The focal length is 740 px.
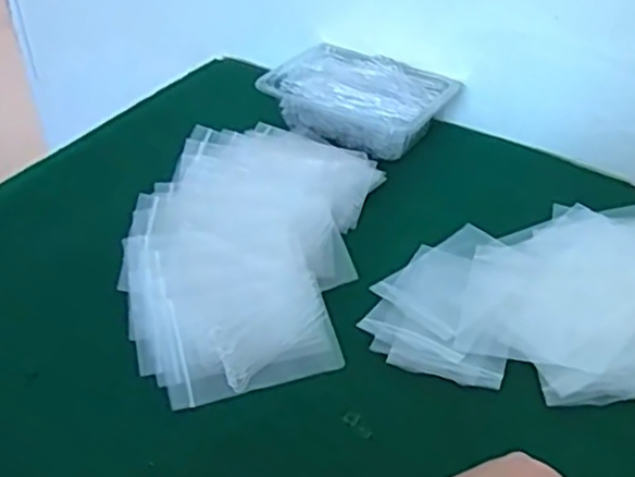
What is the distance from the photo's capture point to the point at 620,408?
0.48 metres

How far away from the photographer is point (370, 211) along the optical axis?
0.65 metres

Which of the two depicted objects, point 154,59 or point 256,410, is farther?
point 154,59

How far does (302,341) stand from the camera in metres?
0.53

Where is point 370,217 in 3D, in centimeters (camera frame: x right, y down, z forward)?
(4.7, -1.9, 64.9)

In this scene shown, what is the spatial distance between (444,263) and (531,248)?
73 millimetres

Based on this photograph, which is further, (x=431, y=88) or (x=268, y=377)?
(x=431, y=88)

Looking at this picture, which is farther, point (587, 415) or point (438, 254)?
point (438, 254)

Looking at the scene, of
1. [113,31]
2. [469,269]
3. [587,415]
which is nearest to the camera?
[587,415]

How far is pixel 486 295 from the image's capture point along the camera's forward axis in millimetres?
564

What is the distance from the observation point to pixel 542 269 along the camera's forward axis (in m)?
0.58

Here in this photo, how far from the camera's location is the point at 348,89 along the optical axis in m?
0.73

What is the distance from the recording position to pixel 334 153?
669 millimetres

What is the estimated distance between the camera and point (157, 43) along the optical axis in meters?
1.15

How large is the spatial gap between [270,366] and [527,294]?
20.3cm

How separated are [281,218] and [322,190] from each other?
4.9 cm

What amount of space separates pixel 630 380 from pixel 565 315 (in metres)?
0.07

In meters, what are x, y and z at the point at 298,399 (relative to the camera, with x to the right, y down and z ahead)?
(-0.012, 0.110, 0.509)

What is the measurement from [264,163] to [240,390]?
21.3 cm

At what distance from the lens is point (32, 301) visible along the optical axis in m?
0.70

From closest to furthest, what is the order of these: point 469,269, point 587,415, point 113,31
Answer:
1. point 587,415
2. point 469,269
3. point 113,31

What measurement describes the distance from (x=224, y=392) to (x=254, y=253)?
0.384ft

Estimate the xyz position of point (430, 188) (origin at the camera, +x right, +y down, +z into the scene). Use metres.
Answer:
(0.105, -0.046, 0.678)
